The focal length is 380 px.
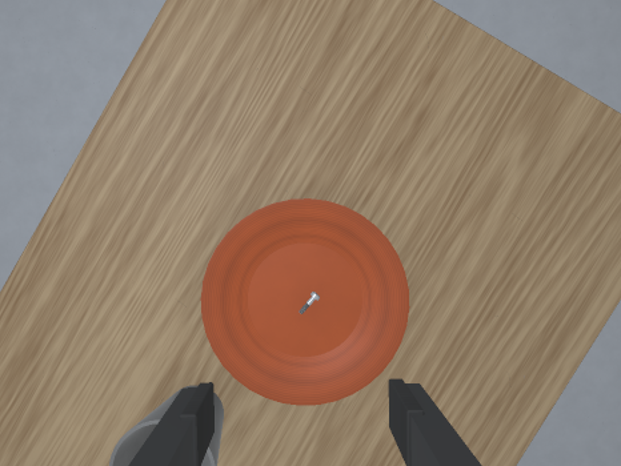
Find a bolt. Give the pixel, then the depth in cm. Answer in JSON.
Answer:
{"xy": [309, 301], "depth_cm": 37.8}

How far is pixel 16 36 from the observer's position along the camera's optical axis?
3.729 ft

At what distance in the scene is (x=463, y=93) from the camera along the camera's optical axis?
38.7 centimetres

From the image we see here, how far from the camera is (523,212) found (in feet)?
1.285

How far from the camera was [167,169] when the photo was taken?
1.257ft

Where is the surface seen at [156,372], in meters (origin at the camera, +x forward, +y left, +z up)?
(0.388, 0.158, -0.143)

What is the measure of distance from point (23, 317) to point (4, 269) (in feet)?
3.299

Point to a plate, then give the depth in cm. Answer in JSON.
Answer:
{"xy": [283, 281], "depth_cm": 38.4}

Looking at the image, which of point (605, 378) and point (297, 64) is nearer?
point (297, 64)

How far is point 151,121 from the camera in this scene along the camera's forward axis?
382 millimetres

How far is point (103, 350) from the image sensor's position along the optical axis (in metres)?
0.386

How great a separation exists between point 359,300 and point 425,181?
0.448ft

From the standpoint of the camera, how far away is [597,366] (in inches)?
47.24

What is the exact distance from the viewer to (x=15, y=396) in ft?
1.265

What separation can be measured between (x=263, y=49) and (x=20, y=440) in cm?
47.0

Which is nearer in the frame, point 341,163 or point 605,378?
point 341,163

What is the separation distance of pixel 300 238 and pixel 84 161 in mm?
231

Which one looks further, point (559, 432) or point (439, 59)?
point (559, 432)

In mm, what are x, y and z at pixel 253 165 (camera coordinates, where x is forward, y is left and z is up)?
(385, 57, 68)
